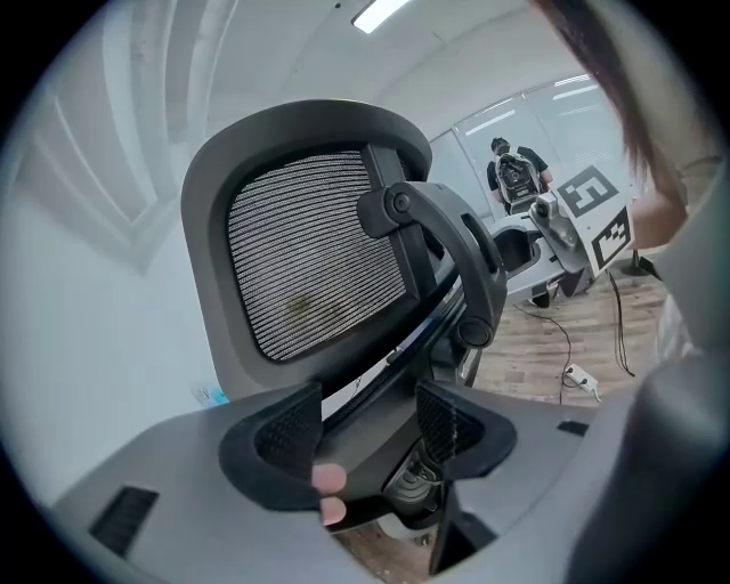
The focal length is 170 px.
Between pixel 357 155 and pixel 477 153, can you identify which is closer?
pixel 357 155

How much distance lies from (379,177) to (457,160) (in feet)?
8.78

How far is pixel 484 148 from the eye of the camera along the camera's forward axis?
1.54 m

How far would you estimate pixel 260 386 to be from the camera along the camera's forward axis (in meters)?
0.08

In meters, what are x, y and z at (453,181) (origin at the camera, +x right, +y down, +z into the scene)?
(1.209, -1.514, 1.992)

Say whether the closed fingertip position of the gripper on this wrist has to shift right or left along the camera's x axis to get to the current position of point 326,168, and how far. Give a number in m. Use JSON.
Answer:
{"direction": "left", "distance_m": 0.034}

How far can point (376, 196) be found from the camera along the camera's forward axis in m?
0.10

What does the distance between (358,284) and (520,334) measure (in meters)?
1.65

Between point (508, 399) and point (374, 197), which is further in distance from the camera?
point (374, 197)

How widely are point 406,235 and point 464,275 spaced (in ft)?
0.15

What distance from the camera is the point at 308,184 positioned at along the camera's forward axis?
9.7cm

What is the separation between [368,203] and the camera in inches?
4.18

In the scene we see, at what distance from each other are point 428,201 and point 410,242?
3.0cm

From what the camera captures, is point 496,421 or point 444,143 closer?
point 496,421

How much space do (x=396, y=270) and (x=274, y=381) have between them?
0.336 ft

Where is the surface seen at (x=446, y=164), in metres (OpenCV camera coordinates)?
(1.111, -1.745, 1.928)

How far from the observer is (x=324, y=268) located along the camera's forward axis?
0.336 ft

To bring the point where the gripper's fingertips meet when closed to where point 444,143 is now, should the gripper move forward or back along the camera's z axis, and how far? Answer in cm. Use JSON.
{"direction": "forward", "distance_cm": 167.3}

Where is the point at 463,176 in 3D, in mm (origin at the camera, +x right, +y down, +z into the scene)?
(1308, -1543, 1867)

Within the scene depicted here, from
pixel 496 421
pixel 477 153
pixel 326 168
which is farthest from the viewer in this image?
pixel 477 153

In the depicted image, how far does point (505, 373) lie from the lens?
0.90m

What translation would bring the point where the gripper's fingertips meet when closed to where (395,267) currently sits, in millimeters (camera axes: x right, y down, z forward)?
(12, -70, 8)

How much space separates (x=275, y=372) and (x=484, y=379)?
134.3 cm

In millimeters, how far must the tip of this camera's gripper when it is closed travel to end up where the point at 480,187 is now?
2660

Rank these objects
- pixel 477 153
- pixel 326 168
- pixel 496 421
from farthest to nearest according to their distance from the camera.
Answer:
pixel 477 153 → pixel 326 168 → pixel 496 421

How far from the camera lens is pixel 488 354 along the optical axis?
112.9cm

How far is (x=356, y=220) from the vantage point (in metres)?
0.11
